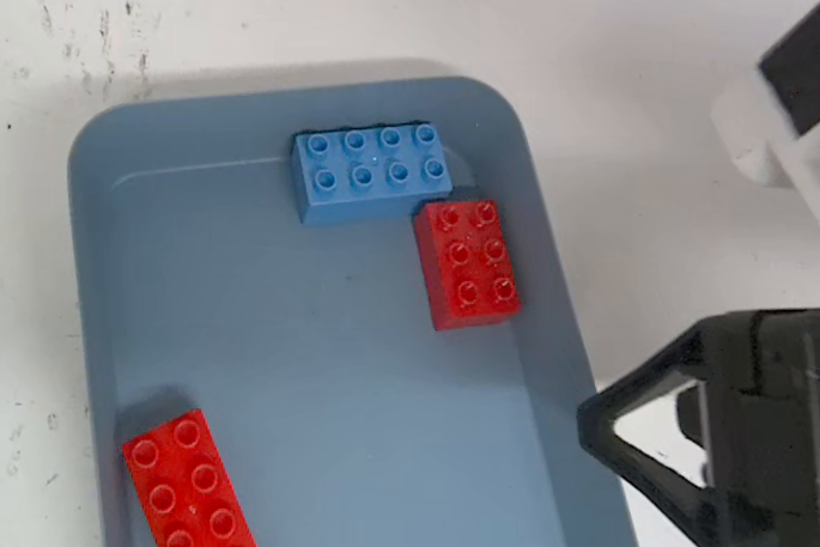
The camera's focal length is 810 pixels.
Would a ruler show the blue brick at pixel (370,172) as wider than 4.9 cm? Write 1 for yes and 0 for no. 0
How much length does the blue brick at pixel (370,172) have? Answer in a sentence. Measured end to end, the blue brick at pixel (370,172) is approximately 6.7 cm.
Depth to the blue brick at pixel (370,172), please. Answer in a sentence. The range from the camera to the blue brick at pixel (370,172) is 34.2 cm.
